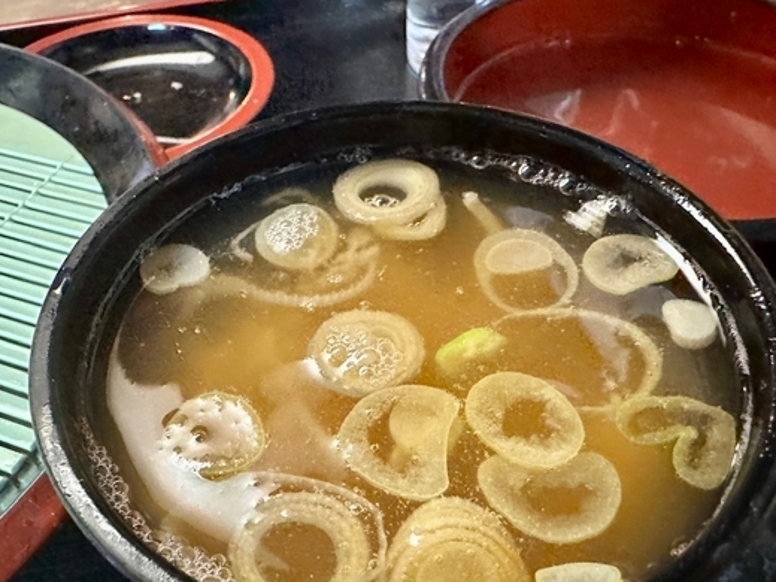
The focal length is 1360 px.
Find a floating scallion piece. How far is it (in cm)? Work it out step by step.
Pixel: (597, 364)
Opposite edges: (496, 329), (660, 373)
Size in pixels = √((660 - 496)² + (373 - 329)²) = 170 px
Physical size ≈ 2.4 cm
Distance from the camera = focal length × physical size / size in pixels = 1360 × 2.4 / 170 = 19.2 cm
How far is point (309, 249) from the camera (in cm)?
20.6
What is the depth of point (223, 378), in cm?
18.8
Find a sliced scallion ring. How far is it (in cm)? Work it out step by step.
Pixel: (308, 517)
Opposite edges: (233, 572), (381, 524)
Size in pixels = √((381 - 233)² + (572 - 524)²) = 156 px
Physical size ≈ 1.9 cm
Distance from the camera = focal length × physical size / size in pixels = 1360 × 1.9 / 156 = 16.6 cm
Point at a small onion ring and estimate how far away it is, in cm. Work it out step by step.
Pixel: (600, 345)
Opposite edges: (494, 326), (663, 364)
Size in pixels = √((663 - 494)² + (364 - 326)²) = 173 px
Physical size ≈ 2.4 cm
Distance from the camera = focal length × physical size / size in pixels = 1360 × 2.4 / 173 = 18.9 cm
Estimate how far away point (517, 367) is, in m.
0.19
